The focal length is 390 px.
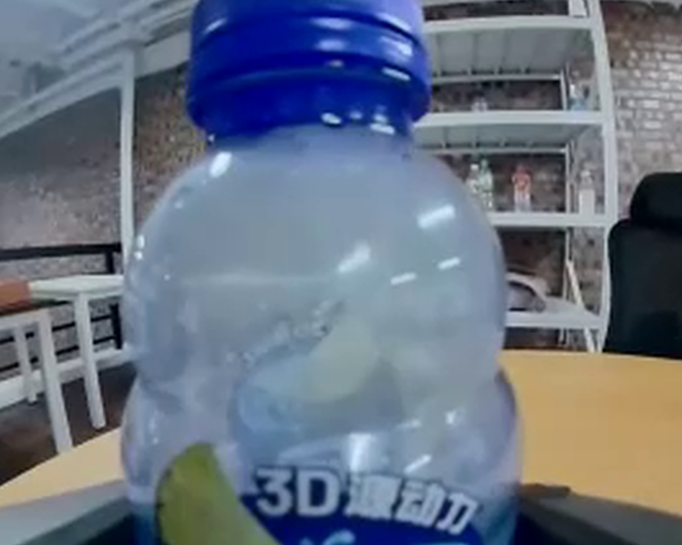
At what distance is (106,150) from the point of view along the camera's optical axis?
2873mm

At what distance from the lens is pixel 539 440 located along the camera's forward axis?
0.321m

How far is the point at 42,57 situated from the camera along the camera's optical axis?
2.595m

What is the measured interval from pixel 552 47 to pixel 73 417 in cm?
281.0

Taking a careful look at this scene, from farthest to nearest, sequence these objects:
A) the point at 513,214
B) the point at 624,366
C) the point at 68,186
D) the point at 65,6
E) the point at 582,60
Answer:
1. the point at 68,186
2. the point at 65,6
3. the point at 582,60
4. the point at 513,214
5. the point at 624,366

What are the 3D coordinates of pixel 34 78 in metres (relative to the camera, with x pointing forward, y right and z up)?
(3.171, -3.090, 2.034)

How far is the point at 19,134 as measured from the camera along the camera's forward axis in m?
3.345

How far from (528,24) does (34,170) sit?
13.892ft

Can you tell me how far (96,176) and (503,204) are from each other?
3086mm

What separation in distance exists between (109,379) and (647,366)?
8.523 feet

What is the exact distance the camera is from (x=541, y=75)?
1.762 m

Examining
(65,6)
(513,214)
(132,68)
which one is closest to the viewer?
(513,214)

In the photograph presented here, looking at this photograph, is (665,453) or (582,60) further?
(582,60)

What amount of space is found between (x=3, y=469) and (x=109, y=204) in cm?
225.1

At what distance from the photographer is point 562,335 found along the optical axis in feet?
6.074

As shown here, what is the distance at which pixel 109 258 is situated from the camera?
268.5 cm

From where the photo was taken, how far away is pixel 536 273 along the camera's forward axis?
1.888 meters

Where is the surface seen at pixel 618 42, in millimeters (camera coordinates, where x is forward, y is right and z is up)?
(1669, 1462, 1241)

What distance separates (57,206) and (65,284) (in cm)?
199.5

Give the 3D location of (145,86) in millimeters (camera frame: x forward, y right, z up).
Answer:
(2675, -1484, 1448)

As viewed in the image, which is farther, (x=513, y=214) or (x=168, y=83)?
(x=168, y=83)

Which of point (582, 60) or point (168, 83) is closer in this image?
point (582, 60)

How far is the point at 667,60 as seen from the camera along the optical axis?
158.9cm
